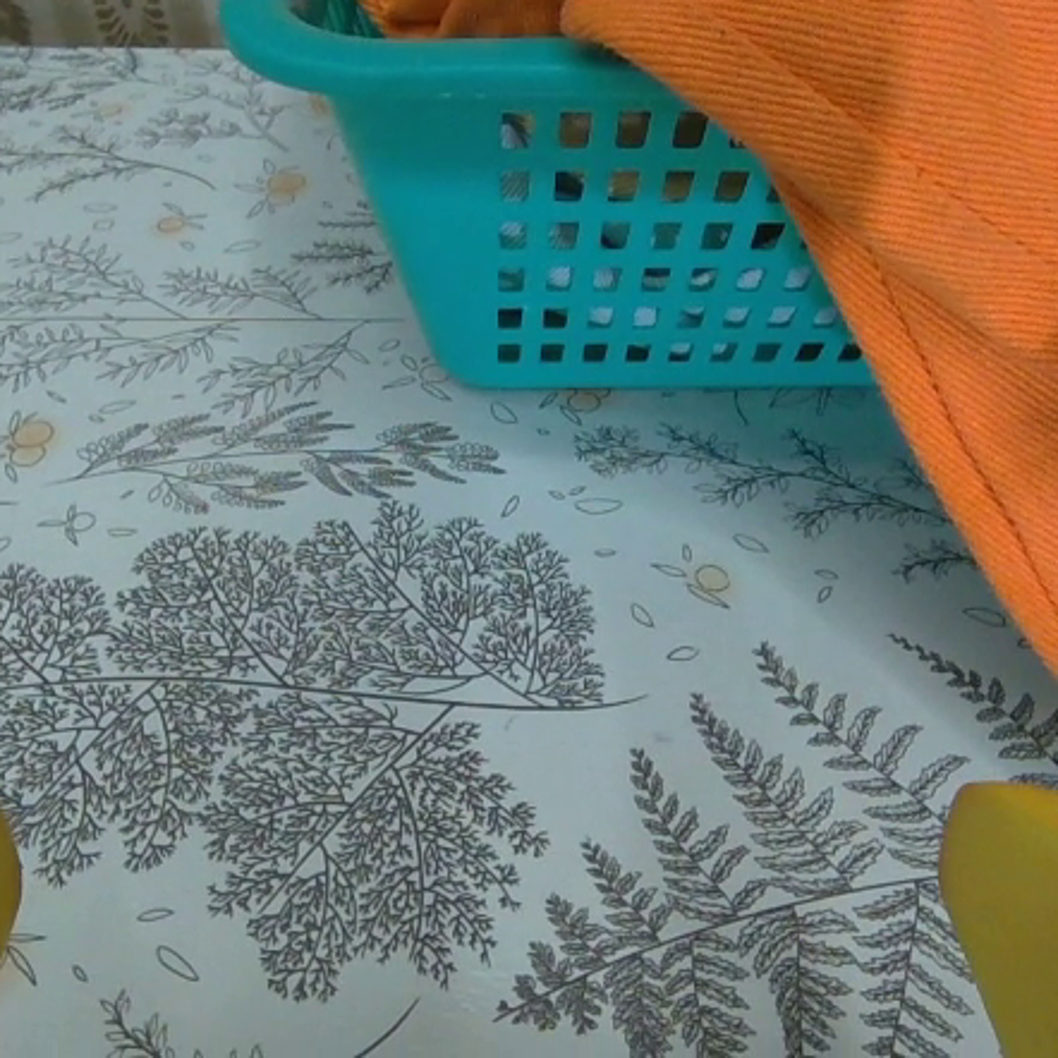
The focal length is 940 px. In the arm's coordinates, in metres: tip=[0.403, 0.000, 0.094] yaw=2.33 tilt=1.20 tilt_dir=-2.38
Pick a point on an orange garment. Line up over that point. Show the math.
Orange garment: at (939, 173)
Spot straight below the gripper: (484, 1039)
Error right in the picture ≈ 0.068 m
Error up in the picture ≈ 0.083 m
Picture right, in the arm's axes = (cos(yaw), sin(yaw)) = (cos(2.33), sin(2.33)) = (-0.688, 0.725)
Picture up, in the arm's axes = (-sin(yaw), cos(yaw)) = (-0.725, -0.688)
Move = error right * picture right + error up * picture up = 0.068 * (-0.688, 0.725) + 0.083 * (-0.725, -0.688) = (-0.107, -0.008) m
New position = tip + move = (0.403, 0.000) + (-0.107, -0.008) = (0.296, -0.008) m
Length of the move = sqrt((-0.107)^2 + (-0.008)^2) = 0.107 m
Already lined up (within 0.02 m)? 0.107 >= 0.02, so no
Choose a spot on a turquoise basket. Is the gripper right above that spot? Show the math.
Turquoise basket: at (652, 245)
Spot straight below the gripper: (484, 1039)
Error right in the picture ≈ 0.040 m
Error up in the picture ≈ 0.133 m
Picture right, in the arm's axes = (cos(yaw), sin(yaw)) = (cos(2.33), sin(2.33)) = (-0.688, 0.725)
Picture up, in the arm's axes = (-sin(yaw), cos(yaw)) = (-0.725, -0.688)
Move = error right * picture right + error up * picture up = 0.040 * (-0.688, 0.725) + 0.133 * (-0.725, -0.688) = (-0.124, -0.063) m
New position = tip + move = (0.403, 0.000) + (-0.124, -0.063) = (0.279, -0.063) m
Length of the move = sqrt((-0.124)^2 + (-0.063)^2) = 0.139 m
Lined up (within 0.02 m)? 0.139 >= 0.02, so no
